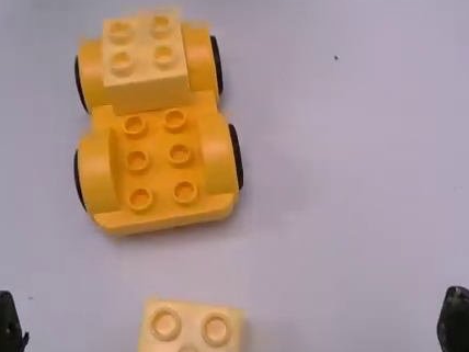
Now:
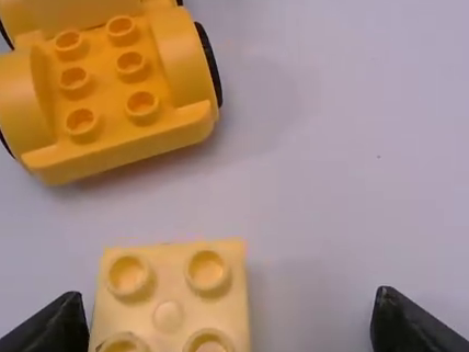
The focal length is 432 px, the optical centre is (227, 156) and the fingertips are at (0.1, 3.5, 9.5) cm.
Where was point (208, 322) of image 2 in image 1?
out of view
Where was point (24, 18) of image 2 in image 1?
[102, 96]
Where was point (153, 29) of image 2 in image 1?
[199, 126]
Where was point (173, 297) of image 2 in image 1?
[191, 342]
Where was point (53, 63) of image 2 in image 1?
[121, 140]
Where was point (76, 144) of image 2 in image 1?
[134, 214]
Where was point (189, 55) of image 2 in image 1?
[222, 157]
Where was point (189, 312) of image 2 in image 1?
out of view
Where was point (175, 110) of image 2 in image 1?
[208, 196]
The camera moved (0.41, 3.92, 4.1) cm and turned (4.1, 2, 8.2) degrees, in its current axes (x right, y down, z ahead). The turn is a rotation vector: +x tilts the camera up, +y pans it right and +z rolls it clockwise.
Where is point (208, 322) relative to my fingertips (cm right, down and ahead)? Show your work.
In image 1: out of view, so can't triangulate
Estimated depth ≈ 8.2 cm
Right of the camera = (x - centre x) × depth / focal length = (208 - 227) × 8.2 / 432 = -0.4 cm
Down from the camera = (y - centre y) × depth / focal length = (322 - 156) × 8.2 / 432 = 3.2 cm
Offset = (right, down, depth) - fingertips = (-0.4, 3.2, 8.2) - (0.1, 3.5, 9.5) = (-0.5, -0.3, -1.3) cm
Between the fingers? yes
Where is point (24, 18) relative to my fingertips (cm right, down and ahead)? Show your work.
In image 1: (102, 96)
Lens distortion: small
Corrected for the turn = (102, 96) rotated by (-4.1, -2, -8.2) degrees = (81, 146)
Shift in y = 146 - 18 = 128 px
Pixels from centre = 146 - 156 = -10 px
Depth = (focal length × move down - pixels from centre × move ahead) / shift = (432 × 3.92 - (-10) × 4.1) / 128 = (1693.44 - (-41)) / 128 = 1734.44 / 128 = 13.6 cm
Right of the camera = (x - centre x) × depth / focal length = (24 - 227) × 13.6 / 432 = -6.4 cm
Down from the camera = (y - centre y) × depth / focal length = (18 - 156) × 13.6 / 432 = -4.3 cm
Offset = (right, down, depth) - fingertips = (-6.4, -4.3, 13.6) - (0.1, 3.5, 9.5) = (-6.5, -7.8, 4.1) cm
Between the fingers? no
